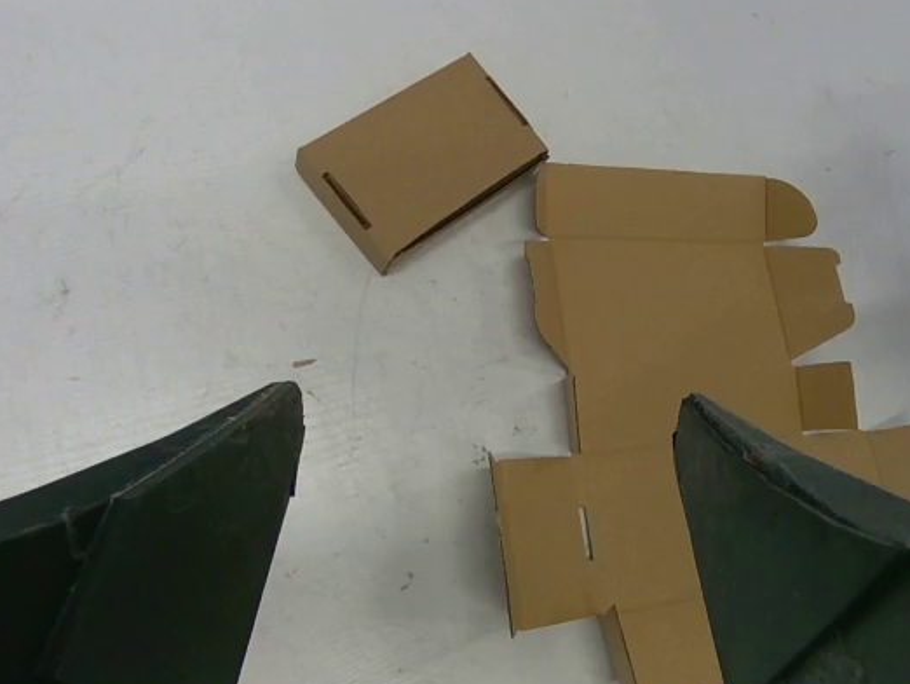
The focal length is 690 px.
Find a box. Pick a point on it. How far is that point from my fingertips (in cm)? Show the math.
Where the fingertips would meet: at (485, 404), depth ≈ 14.9 cm
Box: at (429, 152), depth ≈ 40.6 cm
Ahead = object depth − fingertip depth = 40.6 − 14.9 = 25.7 cm
Right of the fingertips ≈ -4.2 cm
Down from the fingertips ≈ -11.9 cm
Total distance = √(ahead² + right² + down²) = √(25.7² + (-4.2)² + (-11.9)²) = 28.6 cm
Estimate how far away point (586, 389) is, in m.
0.43
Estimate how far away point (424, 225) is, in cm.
39.2
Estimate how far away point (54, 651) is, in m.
0.07
